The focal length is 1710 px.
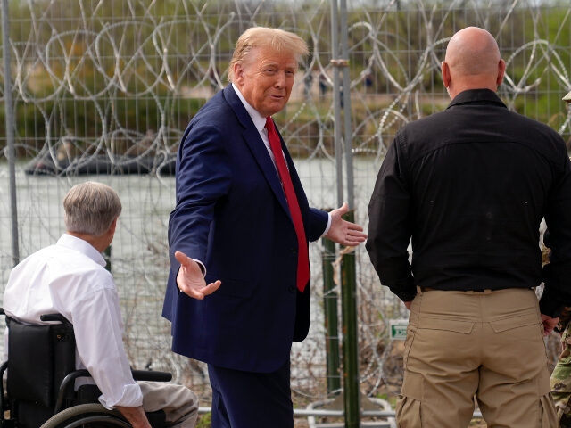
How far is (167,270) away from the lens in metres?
10.5

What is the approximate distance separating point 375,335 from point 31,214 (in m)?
2.31

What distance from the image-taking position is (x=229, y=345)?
609 centimetres

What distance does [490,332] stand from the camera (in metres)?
6.08

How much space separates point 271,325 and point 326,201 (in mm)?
4122

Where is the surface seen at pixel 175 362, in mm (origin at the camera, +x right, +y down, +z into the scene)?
(-674, 909, 10453)

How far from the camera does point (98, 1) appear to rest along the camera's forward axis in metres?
10.3

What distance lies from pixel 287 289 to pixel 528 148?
1.02 metres

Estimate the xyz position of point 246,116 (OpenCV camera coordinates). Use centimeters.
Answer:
(-14, -36, 628)

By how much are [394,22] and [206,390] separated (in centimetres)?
267

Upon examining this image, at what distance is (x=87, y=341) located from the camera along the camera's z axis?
6.48 meters

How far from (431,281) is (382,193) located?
1.21 ft

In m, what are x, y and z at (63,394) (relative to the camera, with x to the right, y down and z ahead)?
(-0.85, 0.69, 6.57)

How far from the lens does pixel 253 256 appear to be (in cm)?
610

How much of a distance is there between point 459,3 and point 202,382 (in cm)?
293

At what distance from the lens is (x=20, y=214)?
432 inches

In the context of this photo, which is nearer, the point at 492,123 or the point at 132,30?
the point at 492,123

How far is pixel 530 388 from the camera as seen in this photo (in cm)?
616

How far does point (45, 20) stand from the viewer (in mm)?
10312

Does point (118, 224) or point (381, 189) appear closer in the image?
point (381, 189)

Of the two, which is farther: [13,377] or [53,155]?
[53,155]
